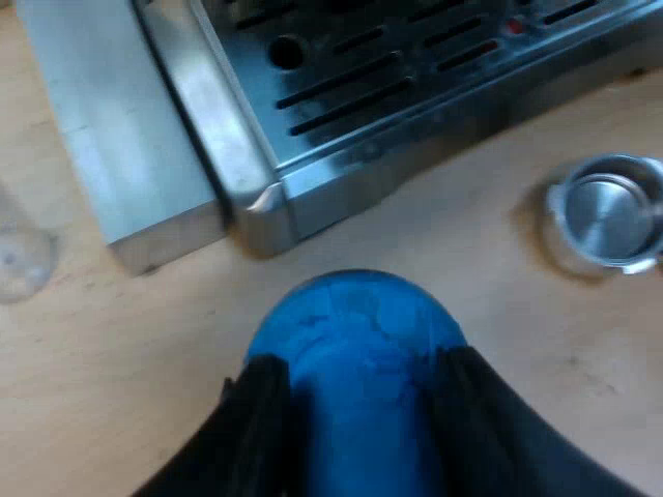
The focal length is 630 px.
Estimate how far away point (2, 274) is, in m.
0.287
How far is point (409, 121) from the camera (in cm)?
30.5
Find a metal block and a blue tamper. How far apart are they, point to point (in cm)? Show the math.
Metal block: pixel (125, 136), depth ≈ 29.6 cm
Blue tamper: pixel (357, 317), depth ≈ 12.1 cm
Gap in the image plane ≈ 12.5 cm
Depth gap = 29.6 - 12.1 = 17.5 cm
Straight-line distance = sqrt(gap in the image plane^2 + depth gap^2) = sqrt(12.5^2 + 17.5^2) = 21.5 cm
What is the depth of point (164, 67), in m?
0.313
